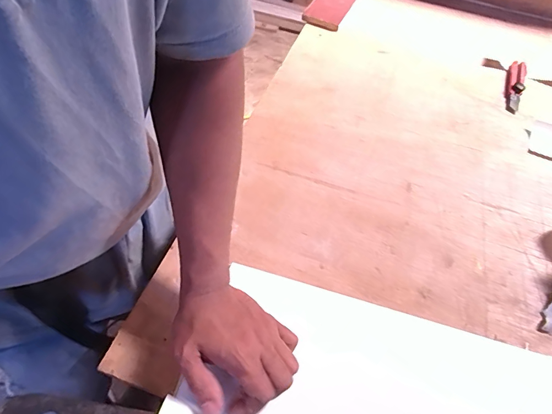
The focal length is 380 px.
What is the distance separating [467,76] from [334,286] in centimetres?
57.2

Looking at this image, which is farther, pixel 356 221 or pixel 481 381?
pixel 356 221

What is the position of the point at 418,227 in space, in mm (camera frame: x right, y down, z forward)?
(201, 29, 535)

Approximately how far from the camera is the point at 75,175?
0.813 feet

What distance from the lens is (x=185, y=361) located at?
0.34 meters

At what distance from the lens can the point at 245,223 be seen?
517 mm

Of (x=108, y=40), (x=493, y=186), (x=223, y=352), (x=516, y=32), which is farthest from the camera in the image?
(x=516, y=32)

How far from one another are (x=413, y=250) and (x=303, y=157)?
0.22 m

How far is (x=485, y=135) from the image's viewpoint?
0.67 meters

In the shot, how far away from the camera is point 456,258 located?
50.8 centimetres

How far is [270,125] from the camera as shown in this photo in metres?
0.65

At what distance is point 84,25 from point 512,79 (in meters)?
0.83

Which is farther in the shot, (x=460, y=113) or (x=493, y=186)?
(x=460, y=113)

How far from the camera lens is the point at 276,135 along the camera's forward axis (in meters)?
0.63

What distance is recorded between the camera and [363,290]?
47.3 cm

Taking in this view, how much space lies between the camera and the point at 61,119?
0.21 m

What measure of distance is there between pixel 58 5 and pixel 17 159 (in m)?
0.09

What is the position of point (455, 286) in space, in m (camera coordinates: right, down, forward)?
(0.228, 0.101, 0.482)

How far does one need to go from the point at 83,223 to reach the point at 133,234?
18.2 centimetres

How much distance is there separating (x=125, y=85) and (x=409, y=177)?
475 millimetres

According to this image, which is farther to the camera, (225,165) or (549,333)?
(549,333)

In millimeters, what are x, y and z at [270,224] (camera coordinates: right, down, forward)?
(-7, 24, 521)

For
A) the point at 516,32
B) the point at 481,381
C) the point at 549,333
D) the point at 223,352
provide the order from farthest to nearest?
the point at 516,32, the point at 549,333, the point at 481,381, the point at 223,352
